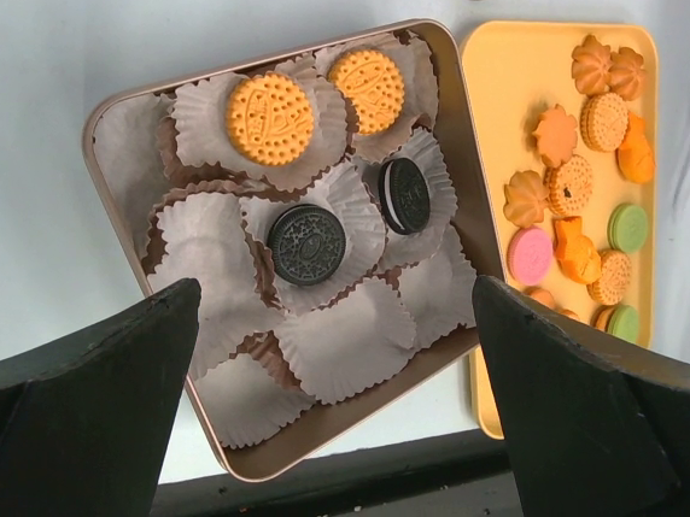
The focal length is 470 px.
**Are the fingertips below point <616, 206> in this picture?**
Yes.

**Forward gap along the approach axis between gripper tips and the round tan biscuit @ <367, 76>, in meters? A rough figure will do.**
0.16 m.

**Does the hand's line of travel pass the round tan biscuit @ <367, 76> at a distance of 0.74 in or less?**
No.

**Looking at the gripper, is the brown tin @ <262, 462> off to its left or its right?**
Left.

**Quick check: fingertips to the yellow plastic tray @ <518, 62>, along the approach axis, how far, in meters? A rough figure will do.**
0.23 m.

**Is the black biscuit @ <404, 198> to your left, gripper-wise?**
No.

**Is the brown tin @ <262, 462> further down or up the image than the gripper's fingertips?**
Down.

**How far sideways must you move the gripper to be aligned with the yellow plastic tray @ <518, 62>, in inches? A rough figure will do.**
Right by 5 in.

